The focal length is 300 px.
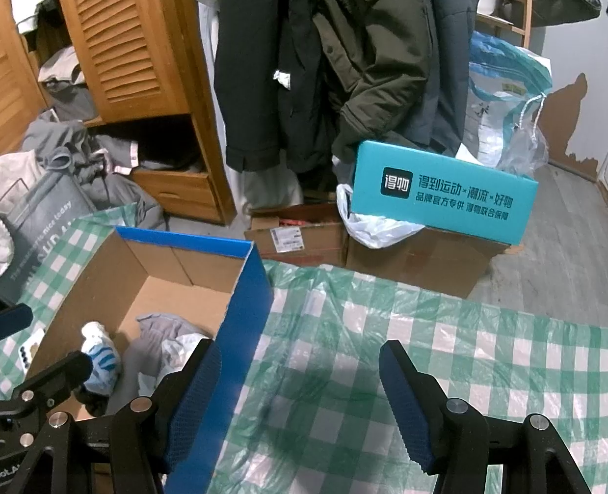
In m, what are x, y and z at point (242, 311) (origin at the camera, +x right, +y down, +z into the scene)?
(-0.061, 0.063, 0.290)

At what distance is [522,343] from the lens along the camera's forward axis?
30.9 centimetres

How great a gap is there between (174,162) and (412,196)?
905 millimetres

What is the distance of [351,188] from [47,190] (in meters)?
0.664

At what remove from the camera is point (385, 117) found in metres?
0.452

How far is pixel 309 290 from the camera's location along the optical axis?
0.378 meters

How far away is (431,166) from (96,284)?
1.773 ft

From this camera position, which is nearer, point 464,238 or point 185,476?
point 185,476

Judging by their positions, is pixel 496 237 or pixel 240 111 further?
pixel 240 111

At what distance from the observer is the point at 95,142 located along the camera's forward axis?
0.849m

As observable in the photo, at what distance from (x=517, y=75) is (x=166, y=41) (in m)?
0.715

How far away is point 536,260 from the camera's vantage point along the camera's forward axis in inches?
32.80

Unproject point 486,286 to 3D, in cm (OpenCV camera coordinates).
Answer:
(54.8, 10.8, 78.8)

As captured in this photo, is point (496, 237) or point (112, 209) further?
point (112, 209)

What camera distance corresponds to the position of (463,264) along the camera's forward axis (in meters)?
0.602

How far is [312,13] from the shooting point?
440 mm

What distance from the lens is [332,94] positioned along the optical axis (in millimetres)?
573

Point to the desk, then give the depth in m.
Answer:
[484,370], 0.304 m
